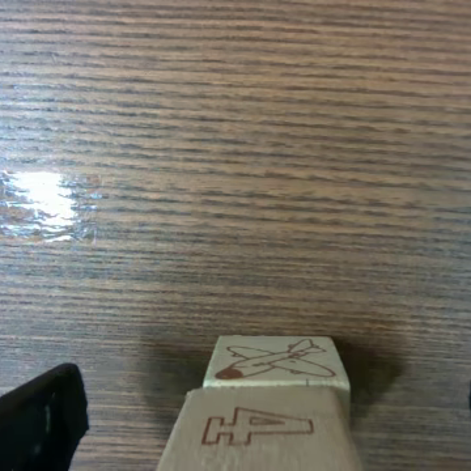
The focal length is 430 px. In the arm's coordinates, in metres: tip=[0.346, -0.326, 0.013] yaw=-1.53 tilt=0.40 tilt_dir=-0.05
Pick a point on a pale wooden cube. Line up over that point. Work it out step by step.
Pale wooden cube: at (275, 429)
Where the gripper would land: (281, 386)
Gap right in the image ~ -0.002 m
Gap up in the image ~ 0.001 m
Image right, in the arm's axes = (cos(yaw), sin(yaw)) = (cos(-1.53), sin(-1.53)) = (0.041, -0.999)
Image up, in the arm's axes = (-sin(yaw), cos(yaw)) = (0.999, 0.041)
Move = gap right * image right + gap up * image up = -0.002 * (0.041, -0.999) + 0.001 * (0.999, 0.041) = (0.001, 0.002) m
Target = tip + move = (0.346, -0.326) + (0.001, 0.002) = (0.347, -0.324) m
Distance to move = sqrt(0.001**2 + 0.002**2) = 0.002 m
Lined up to begin with (within 0.02 m)? 0.002 < 0.02, so yes
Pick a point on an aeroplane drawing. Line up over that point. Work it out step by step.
Aeroplane drawing: at (261, 360)
Where the gripper would land: (281, 386)
Gap right in the image ~ -0.005 m
Gap up in the image ~ 0.004 m
Image right, in the arm's axes = (cos(yaw), sin(yaw)) = (cos(-1.53), sin(-1.53)) = (0.041, -0.999)
Image up, in the arm's axes = (-sin(yaw), cos(yaw)) = (0.999, 0.041)
Move = gap right * image right + gap up * image up = -0.005 * (0.041, -0.999) + 0.004 * (0.999, 0.041) = (0.004, 0.005) m
Target = tip + move = (0.346, -0.326) + (0.004, 0.005) = (0.350, -0.321) m
Distance to move = sqrt(0.004**2 + 0.005**2) = 0.006 m
Lined up to begin with (within 0.02 m)? 0.006 < 0.02, so yes
